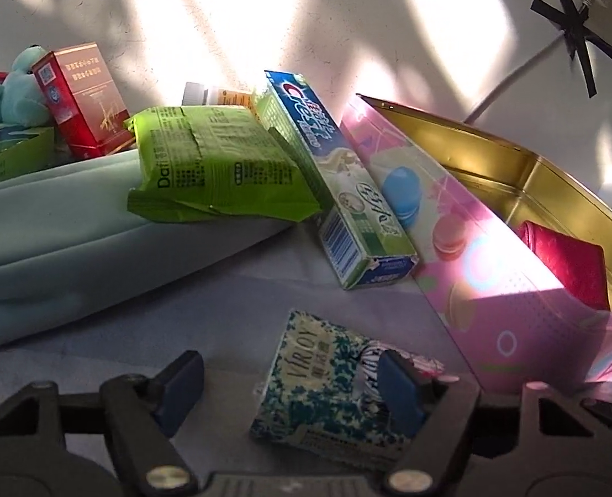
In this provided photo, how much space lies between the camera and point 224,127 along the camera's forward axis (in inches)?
8.89

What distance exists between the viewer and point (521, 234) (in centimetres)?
28.0

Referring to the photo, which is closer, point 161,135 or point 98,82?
point 161,135

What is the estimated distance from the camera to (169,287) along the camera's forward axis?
0.195m

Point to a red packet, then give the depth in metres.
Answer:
(570, 262), 0.278 metres

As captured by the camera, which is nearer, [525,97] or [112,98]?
[112,98]

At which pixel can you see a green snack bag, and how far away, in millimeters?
[216, 163], 187 millimeters

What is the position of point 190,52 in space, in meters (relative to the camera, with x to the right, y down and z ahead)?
(-0.111, -0.193, 0.361)

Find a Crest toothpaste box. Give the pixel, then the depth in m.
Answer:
(338, 179), 0.253 m

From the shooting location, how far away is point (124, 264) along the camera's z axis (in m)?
0.163

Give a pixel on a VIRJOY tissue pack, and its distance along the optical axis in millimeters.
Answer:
(327, 384), 146 millimeters

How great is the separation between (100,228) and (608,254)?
1.659 feet

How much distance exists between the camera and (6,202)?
156 mm

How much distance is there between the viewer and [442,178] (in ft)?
0.803

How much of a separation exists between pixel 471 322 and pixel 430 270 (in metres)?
0.049

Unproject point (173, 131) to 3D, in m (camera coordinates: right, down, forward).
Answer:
(-0.071, -0.064, 0.210)

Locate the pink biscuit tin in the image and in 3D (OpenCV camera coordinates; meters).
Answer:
[509, 306], at (0.103, 0.029, 0.190)

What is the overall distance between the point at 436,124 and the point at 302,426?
38.6cm

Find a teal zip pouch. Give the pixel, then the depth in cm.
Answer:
(67, 251), 14.4 cm

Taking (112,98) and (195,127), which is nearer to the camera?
(195,127)

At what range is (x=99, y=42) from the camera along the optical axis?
1.076 ft

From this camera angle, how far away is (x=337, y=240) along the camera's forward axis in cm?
23.9

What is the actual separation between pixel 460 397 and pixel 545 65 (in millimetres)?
532
